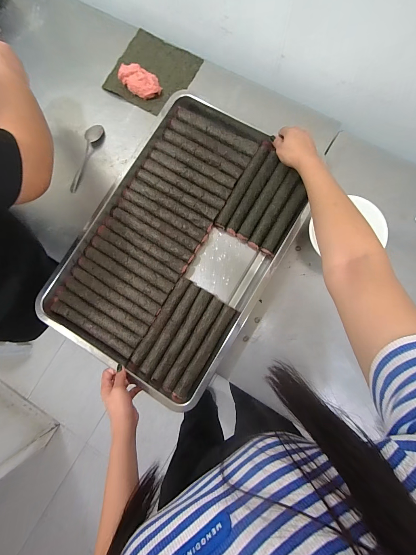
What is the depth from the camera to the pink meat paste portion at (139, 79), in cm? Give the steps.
Edge pixels: (118, 68), (160, 95)
Real size across the view ≈ 12.0 cm
Apparent size = √((160 - 118)² + (95 - 68)²) = 50 px
Focal length ≈ 250 px
Distance from the camera = focal length · real size / apparent size = 250 · 12.0 / 50 = 60.0 cm
